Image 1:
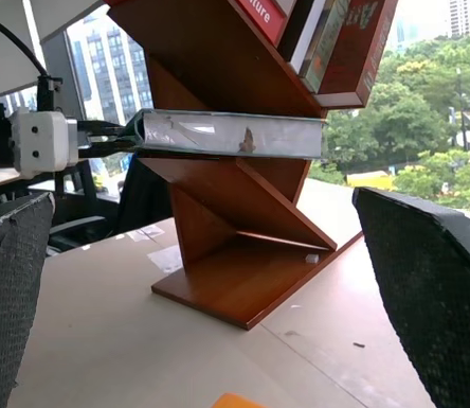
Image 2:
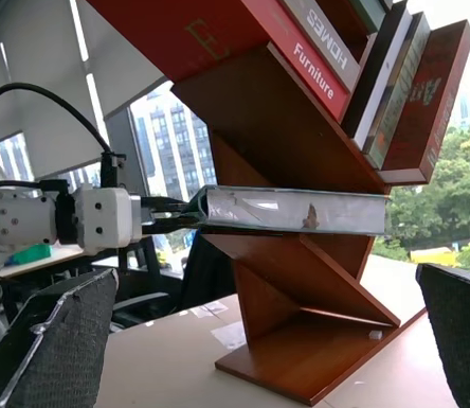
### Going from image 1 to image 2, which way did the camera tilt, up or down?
Up

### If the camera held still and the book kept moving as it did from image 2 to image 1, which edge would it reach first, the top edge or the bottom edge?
The top edge

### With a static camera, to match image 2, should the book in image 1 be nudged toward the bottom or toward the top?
Toward the bottom

